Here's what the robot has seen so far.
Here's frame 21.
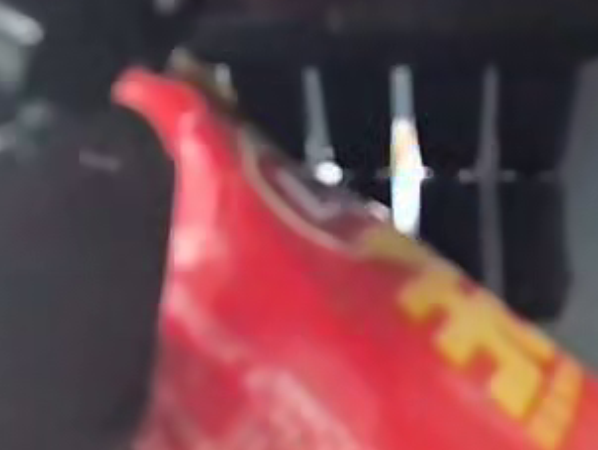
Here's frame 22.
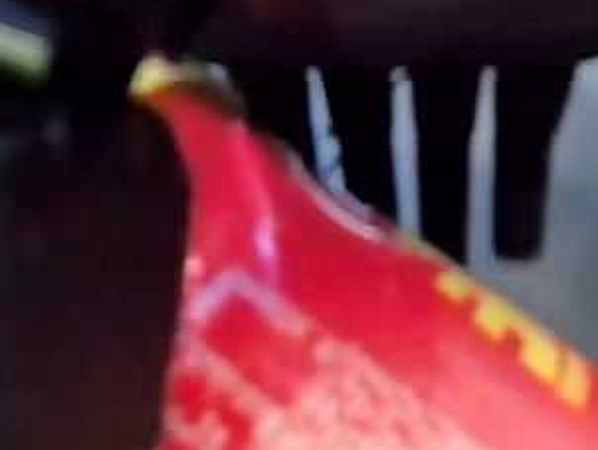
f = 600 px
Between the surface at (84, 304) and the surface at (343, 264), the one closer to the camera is the surface at (84, 304).
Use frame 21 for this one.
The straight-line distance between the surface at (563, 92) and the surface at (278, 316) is 61 mm.
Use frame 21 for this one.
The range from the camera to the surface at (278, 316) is 84 mm.
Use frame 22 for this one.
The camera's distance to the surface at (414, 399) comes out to 84 mm.
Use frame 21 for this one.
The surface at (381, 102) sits 106 mm from the camera.
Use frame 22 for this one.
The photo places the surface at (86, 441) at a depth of 76 mm.
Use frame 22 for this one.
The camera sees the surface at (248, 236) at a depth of 94 mm.
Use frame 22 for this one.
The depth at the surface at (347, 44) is 75 mm.
